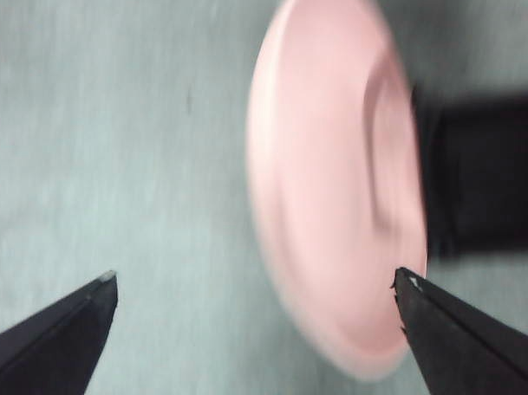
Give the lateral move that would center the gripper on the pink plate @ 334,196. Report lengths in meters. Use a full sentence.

The off-center distance of the pink plate @ 334,196 from the gripper centerline is 0.044 m to the right.

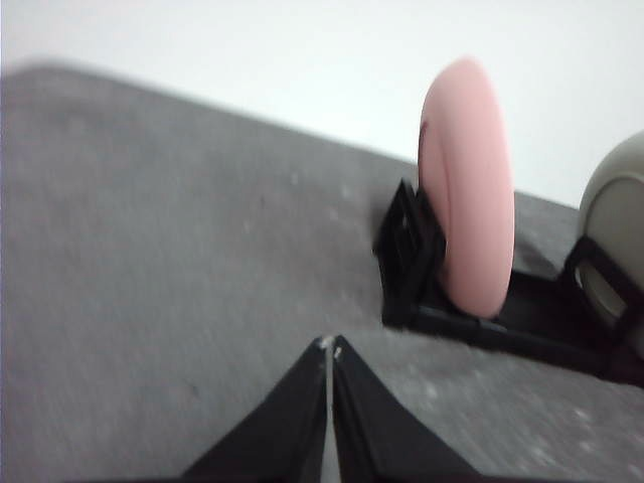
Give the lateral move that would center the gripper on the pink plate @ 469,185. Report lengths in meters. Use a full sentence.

The off-center distance of the pink plate @ 469,185 from the gripper centerline is 0.083 m to the right.

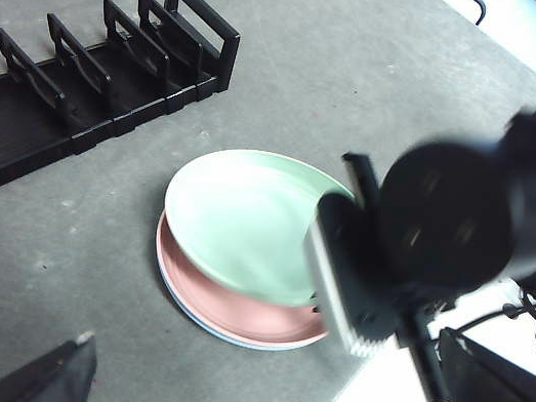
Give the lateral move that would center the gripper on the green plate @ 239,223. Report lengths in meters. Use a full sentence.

The off-center distance of the green plate @ 239,223 from the gripper centerline is 0.029 m to the left.

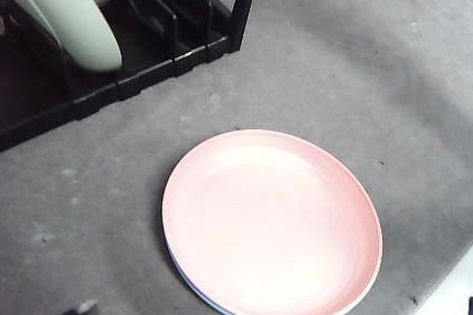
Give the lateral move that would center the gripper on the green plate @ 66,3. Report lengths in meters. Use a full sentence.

The off-center distance of the green plate @ 66,3 from the gripper centerline is 0.153 m to the left.

